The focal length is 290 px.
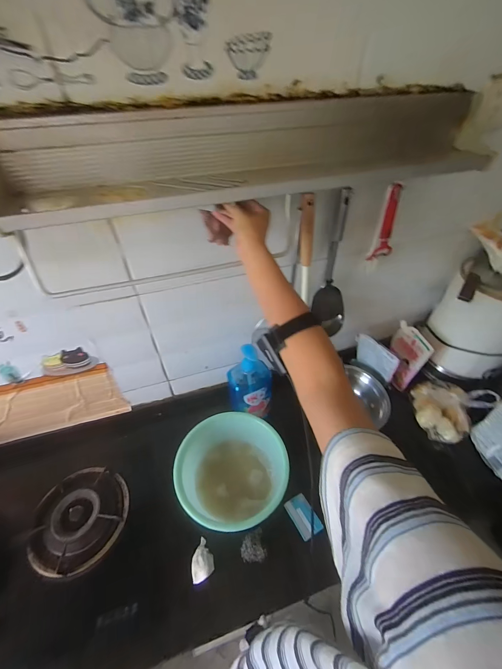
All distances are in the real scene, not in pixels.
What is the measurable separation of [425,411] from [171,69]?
99.1cm

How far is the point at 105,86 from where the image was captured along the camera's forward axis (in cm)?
39.4

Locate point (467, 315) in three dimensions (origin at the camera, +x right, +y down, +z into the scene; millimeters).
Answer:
(646, -56, 860)

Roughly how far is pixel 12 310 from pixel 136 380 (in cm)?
32.3

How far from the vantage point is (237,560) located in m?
0.627

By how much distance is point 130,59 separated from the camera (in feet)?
1.260

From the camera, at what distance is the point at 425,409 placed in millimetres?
867

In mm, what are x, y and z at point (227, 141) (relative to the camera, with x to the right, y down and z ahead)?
(-37, -302, 452)

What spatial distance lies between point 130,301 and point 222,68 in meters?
0.436

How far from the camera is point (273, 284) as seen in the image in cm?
41.2

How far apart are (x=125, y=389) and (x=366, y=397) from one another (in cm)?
72.2

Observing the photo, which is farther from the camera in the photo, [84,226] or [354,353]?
[354,353]

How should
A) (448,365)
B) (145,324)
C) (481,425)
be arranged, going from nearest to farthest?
(145,324) → (481,425) → (448,365)

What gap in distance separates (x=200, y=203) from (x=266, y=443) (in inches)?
22.30

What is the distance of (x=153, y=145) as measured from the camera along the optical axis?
16.81 inches

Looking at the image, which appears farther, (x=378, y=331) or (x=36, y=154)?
(x=378, y=331)

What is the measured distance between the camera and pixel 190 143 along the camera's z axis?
442mm

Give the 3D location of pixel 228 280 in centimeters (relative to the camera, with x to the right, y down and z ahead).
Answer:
(-5.9, -14.6, 77.5)

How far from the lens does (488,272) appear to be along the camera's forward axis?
0.833m

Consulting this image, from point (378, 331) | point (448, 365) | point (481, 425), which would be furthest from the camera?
point (378, 331)

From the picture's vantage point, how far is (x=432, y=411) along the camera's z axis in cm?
85.7

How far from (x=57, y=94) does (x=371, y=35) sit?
19.19 inches

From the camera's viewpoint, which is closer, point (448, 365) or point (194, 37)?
point (194, 37)
